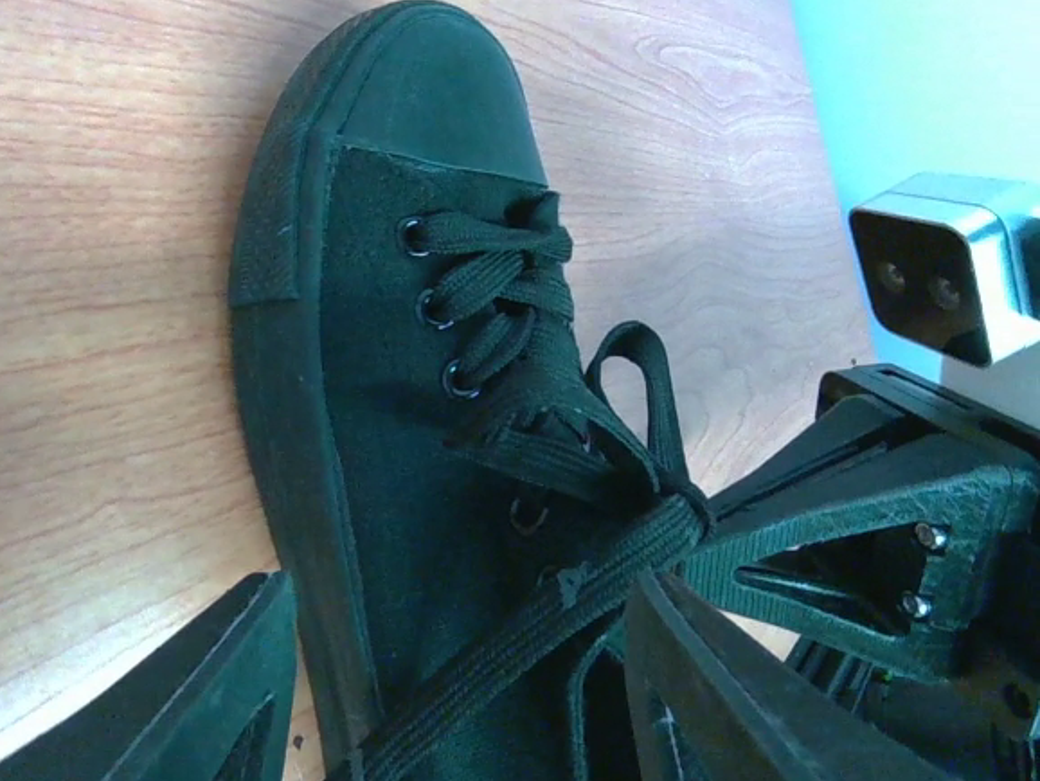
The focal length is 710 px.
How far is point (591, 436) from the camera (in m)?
0.15
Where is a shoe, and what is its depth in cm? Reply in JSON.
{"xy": [466, 511], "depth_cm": 15.3}
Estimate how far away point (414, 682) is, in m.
0.14
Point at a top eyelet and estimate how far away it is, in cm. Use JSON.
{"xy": [411, 229], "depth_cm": 15.5}
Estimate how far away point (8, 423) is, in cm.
12.6
